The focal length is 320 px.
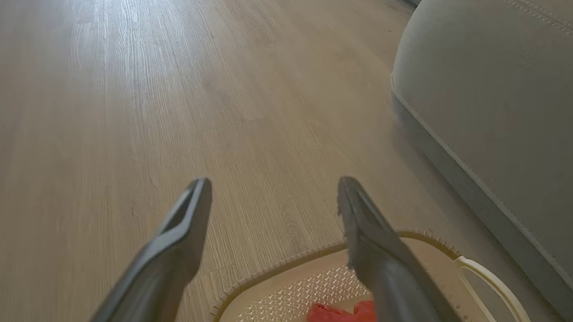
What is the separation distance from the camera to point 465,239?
0.541 m

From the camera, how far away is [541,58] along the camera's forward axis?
1.172 ft

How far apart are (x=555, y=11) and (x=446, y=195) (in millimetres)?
341

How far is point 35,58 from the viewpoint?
85.1 cm

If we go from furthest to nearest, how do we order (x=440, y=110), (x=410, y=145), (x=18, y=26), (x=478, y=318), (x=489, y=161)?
(x=18, y=26), (x=410, y=145), (x=440, y=110), (x=489, y=161), (x=478, y=318)

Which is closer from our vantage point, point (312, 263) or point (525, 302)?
point (312, 263)

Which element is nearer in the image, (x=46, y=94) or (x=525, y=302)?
(x=525, y=302)

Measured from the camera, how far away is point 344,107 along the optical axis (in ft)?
2.471

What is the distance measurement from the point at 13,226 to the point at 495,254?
798mm

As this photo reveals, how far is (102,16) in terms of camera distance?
1018mm

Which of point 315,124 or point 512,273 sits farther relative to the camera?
point 315,124

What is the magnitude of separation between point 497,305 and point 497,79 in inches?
10.67

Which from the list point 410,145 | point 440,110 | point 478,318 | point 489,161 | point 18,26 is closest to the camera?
point 478,318

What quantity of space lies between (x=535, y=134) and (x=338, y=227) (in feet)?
1.002

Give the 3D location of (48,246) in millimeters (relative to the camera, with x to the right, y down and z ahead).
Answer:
(-382, 138, 511)

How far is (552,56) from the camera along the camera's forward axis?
0.347 metres

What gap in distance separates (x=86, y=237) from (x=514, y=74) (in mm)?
659

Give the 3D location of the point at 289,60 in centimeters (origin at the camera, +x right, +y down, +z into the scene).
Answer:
(0.8, -27.7, 88.0)

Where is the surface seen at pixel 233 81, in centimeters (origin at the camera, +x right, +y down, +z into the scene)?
(-13.5, -20.0, 80.5)

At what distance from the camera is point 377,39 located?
98.0 centimetres

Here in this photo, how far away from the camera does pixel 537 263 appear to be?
1.392 feet

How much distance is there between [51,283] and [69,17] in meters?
0.918

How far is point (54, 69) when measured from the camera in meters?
0.821
